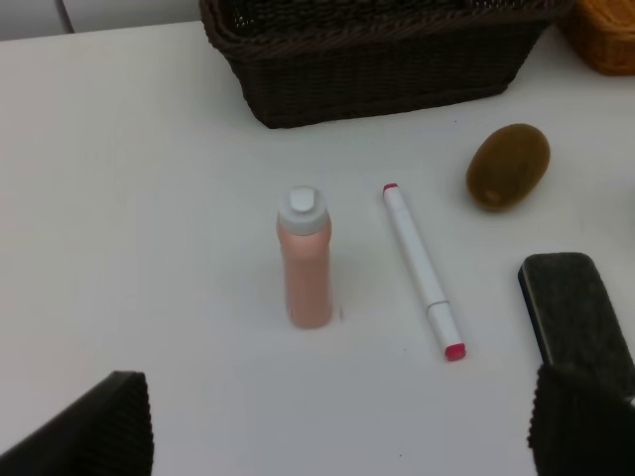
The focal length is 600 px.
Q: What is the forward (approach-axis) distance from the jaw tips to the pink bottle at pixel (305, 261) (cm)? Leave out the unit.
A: 23.1
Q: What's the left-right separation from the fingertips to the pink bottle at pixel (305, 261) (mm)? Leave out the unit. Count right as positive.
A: -13
